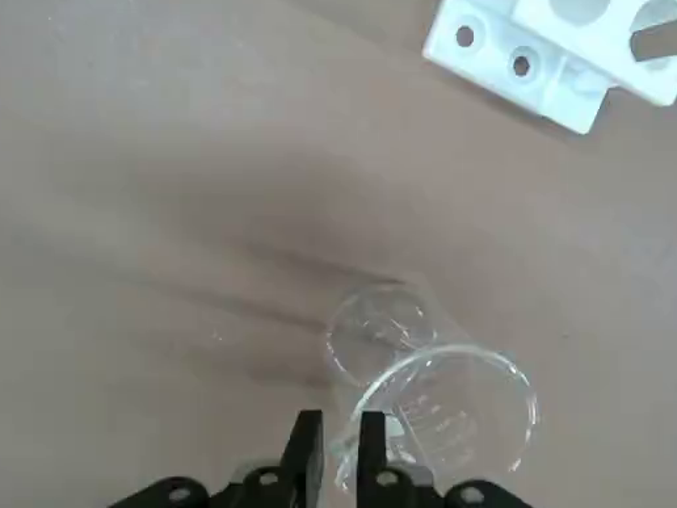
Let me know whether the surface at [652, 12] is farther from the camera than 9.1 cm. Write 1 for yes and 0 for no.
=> 1
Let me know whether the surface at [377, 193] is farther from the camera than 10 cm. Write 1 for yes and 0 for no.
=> 1
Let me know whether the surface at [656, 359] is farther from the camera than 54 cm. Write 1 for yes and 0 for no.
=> 0
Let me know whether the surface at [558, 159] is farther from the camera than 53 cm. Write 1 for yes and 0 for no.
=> 0
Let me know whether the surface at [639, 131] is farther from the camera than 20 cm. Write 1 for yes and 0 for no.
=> 1
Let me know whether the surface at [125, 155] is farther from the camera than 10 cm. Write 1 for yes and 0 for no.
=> 1
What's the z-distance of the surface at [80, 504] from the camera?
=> 27.8 cm
